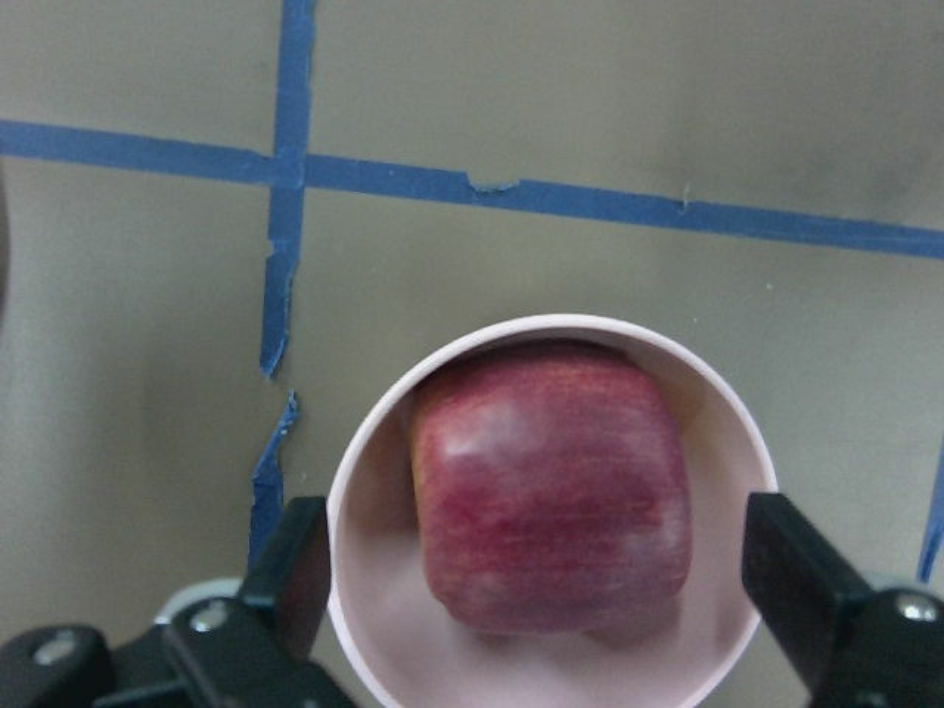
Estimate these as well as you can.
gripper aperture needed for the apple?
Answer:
70 mm
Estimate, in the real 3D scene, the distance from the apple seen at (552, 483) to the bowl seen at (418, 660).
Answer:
71 mm
